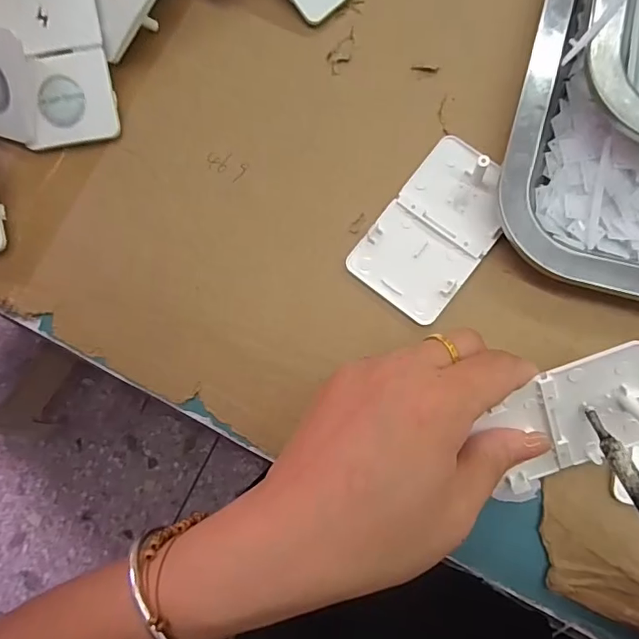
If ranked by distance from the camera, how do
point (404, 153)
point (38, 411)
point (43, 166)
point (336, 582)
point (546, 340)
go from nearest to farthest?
1. point (336, 582)
2. point (546, 340)
3. point (404, 153)
4. point (43, 166)
5. point (38, 411)

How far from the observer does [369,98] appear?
10.12 inches

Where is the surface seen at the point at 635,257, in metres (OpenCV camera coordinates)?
(0.145, -0.028, 0.211)

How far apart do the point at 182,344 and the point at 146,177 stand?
9.2cm

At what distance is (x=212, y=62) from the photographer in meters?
0.27

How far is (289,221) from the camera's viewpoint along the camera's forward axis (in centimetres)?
25.0

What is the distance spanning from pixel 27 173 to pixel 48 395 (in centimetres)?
89.4

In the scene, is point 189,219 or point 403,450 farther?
point 189,219

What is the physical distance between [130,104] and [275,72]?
81 millimetres

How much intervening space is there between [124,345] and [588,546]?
9.40 inches

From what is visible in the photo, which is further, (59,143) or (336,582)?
(59,143)

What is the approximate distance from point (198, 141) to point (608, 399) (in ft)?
0.77

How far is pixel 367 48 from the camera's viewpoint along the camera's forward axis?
0.26 metres

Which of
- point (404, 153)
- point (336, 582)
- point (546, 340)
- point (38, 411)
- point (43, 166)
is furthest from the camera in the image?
point (38, 411)

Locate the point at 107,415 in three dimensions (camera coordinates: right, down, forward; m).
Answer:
(-0.456, 0.211, 1.079)

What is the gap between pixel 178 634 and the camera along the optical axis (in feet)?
0.53

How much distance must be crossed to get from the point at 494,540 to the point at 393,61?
9.61 inches

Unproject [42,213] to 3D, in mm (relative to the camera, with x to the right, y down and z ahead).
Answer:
(-145, -55, 269)

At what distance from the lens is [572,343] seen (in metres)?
0.22

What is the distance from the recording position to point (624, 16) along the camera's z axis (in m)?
0.20

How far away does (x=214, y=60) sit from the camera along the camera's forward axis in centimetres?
27.3

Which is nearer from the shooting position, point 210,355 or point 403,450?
point 403,450

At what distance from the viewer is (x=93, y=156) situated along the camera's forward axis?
0.27 metres
